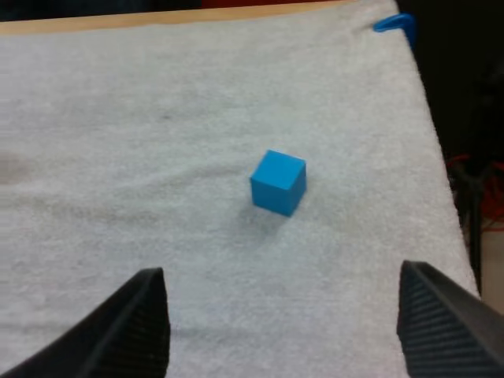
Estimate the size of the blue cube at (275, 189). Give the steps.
Physical size ≈ 5.5 cm
Edges: (269, 210), (287, 155)
Size in the image = √((287 − 269)² + (210 − 155)²) = 58 px
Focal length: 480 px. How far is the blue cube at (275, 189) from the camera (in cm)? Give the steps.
Distance = focal length × physical size ÷ size in the image = 480 × 5.5 ÷ 58 = 45.5 cm
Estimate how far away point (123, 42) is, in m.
0.67
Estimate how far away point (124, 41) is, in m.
0.67
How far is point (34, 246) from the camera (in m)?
0.46
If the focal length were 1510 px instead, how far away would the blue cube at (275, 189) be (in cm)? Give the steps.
Distance = focal length × physical size ÷ size in the image = 1510 × 5.5 ÷ 58 = 143.2 cm
